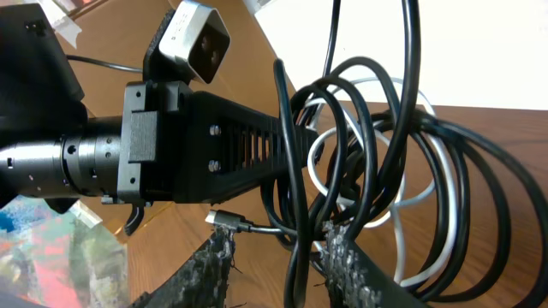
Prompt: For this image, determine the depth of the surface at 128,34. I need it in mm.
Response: 805 millimetres.

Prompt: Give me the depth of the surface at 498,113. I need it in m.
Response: 0.502 metres.

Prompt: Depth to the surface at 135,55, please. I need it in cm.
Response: 82.2 centimetres.

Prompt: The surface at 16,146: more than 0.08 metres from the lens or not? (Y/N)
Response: Y.

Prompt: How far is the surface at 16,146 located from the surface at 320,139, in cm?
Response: 19.1 centimetres.

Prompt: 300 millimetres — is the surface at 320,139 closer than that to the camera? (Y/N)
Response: Y.

